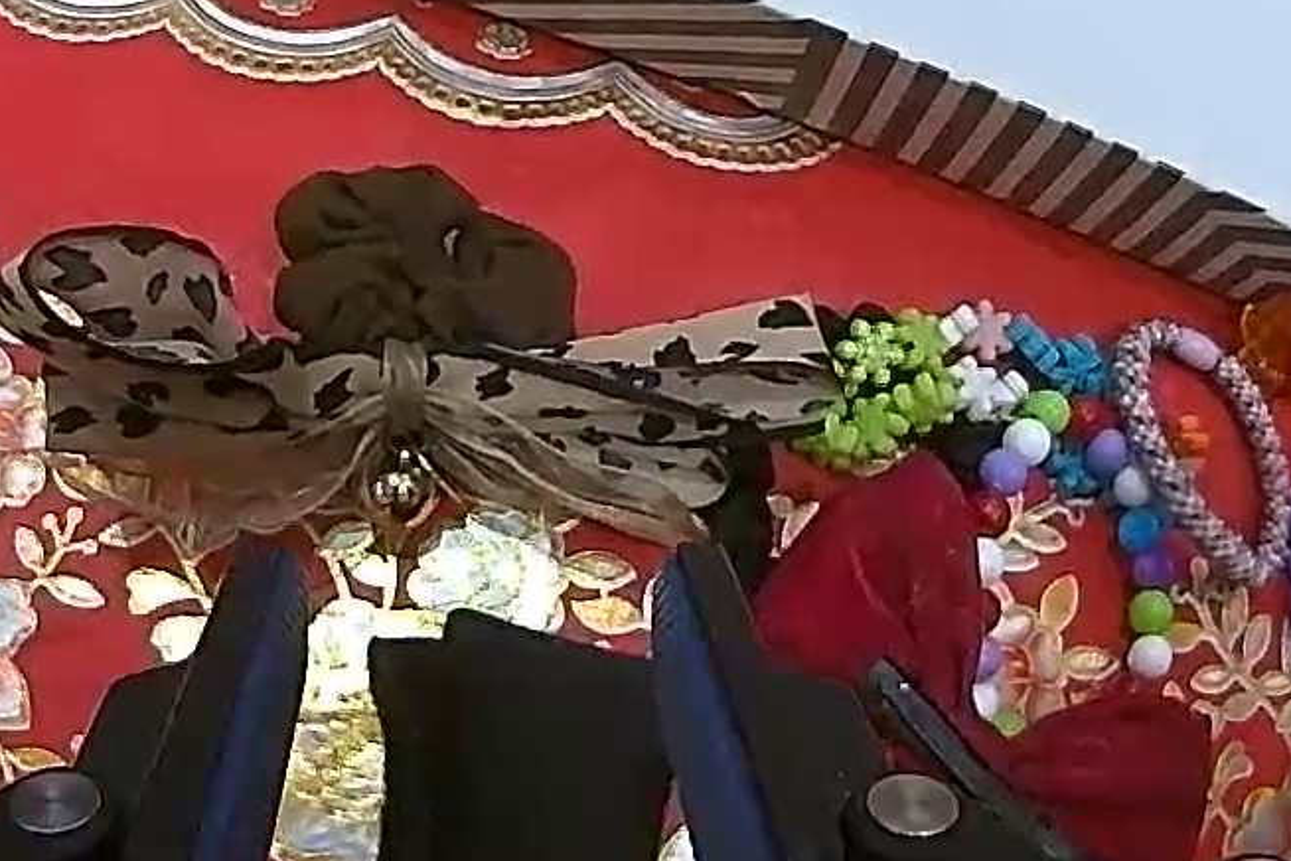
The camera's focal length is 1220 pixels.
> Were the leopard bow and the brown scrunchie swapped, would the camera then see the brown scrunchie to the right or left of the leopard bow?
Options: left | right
left
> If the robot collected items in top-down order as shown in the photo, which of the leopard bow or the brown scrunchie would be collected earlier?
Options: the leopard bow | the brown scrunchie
the brown scrunchie
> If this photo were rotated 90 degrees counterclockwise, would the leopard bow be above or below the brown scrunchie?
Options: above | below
below
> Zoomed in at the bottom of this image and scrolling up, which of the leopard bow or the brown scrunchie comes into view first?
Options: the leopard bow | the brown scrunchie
the leopard bow
